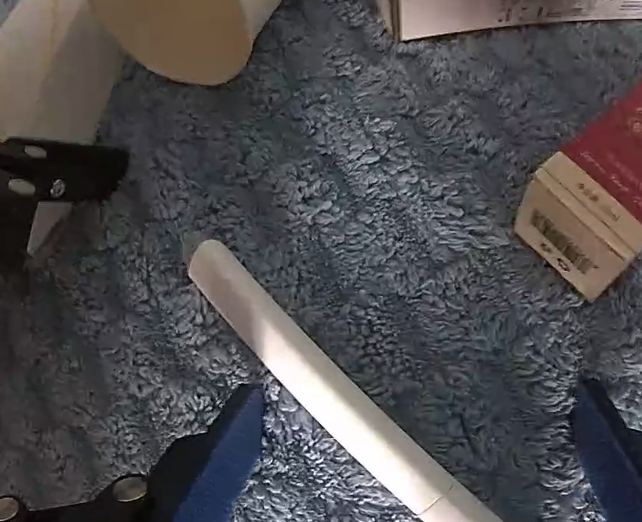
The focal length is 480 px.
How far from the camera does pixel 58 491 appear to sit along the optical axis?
4.44 inches

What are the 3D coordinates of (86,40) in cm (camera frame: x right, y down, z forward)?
(-8.4, -7.4, 13.9)

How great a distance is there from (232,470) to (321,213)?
0.067 m

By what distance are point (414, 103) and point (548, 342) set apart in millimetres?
76

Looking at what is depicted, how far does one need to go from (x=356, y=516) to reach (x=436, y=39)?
0.138 meters

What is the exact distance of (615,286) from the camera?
0.335 feet

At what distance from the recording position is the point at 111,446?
0.375 feet

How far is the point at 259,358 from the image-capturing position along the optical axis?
11.3 centimetres

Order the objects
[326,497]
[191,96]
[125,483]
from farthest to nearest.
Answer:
[191,96]
[326,497]
[125,483]

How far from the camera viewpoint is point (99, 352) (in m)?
0.124

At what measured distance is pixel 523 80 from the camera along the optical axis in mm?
128

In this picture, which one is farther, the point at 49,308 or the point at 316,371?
the point at 49,308

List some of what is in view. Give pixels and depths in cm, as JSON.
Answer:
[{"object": "white tube", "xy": [363, 408], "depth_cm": 10.2}]

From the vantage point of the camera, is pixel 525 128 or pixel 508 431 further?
pixel 525 128

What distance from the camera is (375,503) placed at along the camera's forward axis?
97 mm

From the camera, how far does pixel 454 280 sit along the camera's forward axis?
0.111 meters

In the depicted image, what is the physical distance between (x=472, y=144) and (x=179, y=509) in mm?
111

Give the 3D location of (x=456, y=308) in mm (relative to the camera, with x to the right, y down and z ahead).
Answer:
(31, 11, 109)
